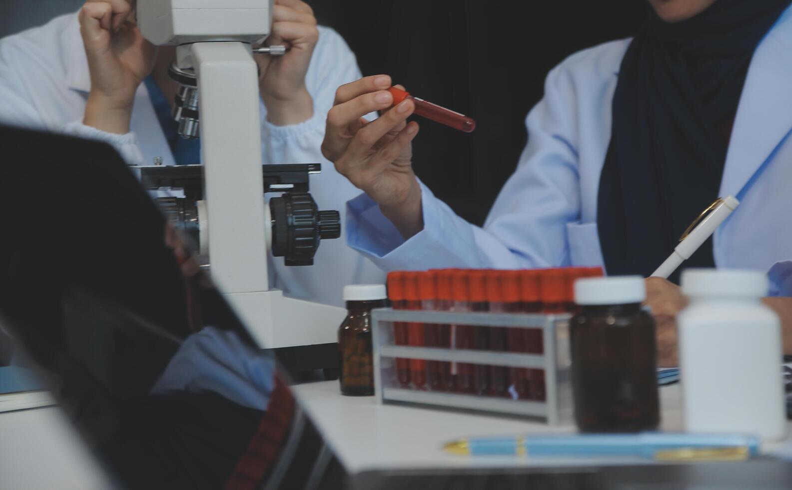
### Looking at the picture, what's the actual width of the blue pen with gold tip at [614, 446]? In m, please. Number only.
0.010

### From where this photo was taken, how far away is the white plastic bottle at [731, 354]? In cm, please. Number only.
55.5

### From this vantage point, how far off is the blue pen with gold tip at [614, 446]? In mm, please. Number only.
551

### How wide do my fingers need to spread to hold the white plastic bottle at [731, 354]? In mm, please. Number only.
49

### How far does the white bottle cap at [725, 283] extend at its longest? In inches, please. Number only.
1.7

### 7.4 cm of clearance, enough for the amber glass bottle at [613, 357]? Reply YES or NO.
YES.

